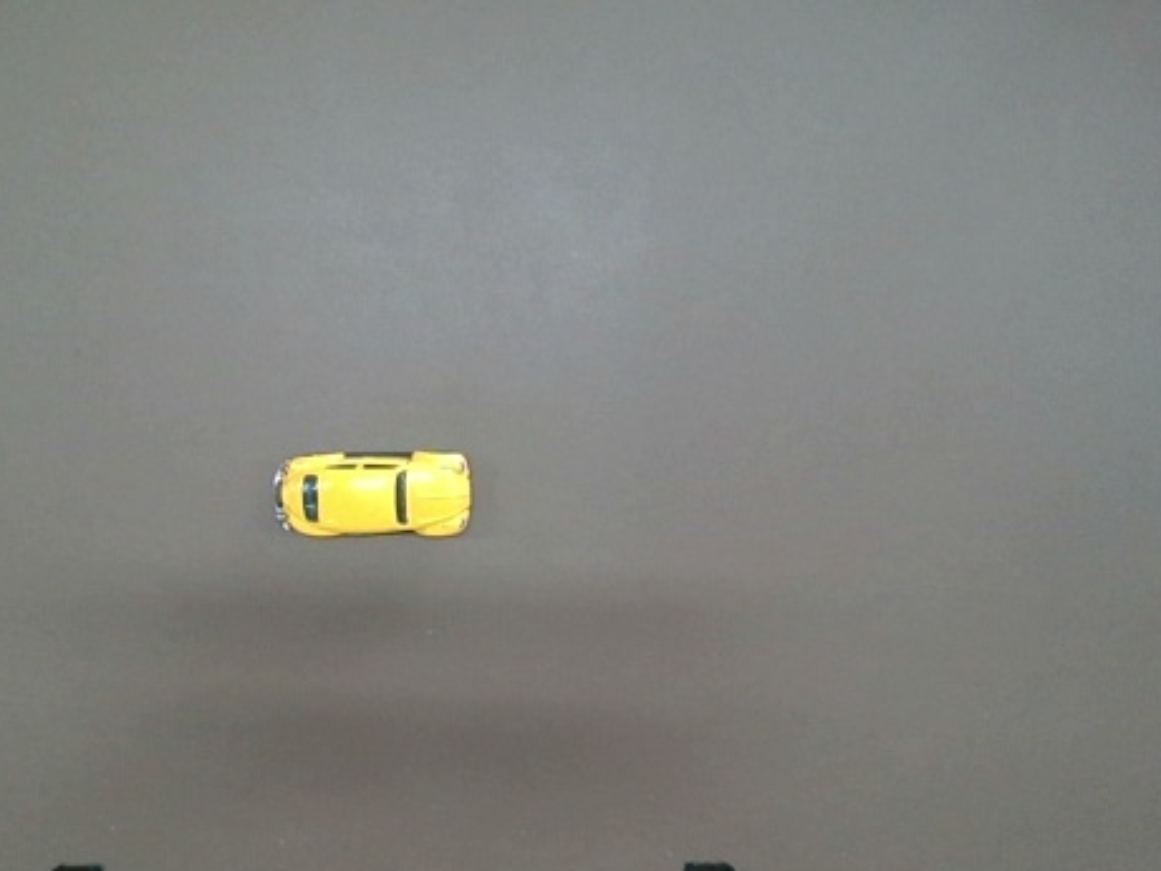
### Ignore everything else; how wide is the yellow beetle car at [326, 491]?
Roughly 0.045 m

### Whats the length of the yellow beetle car at [326, 491]
Roughly 0.108 m

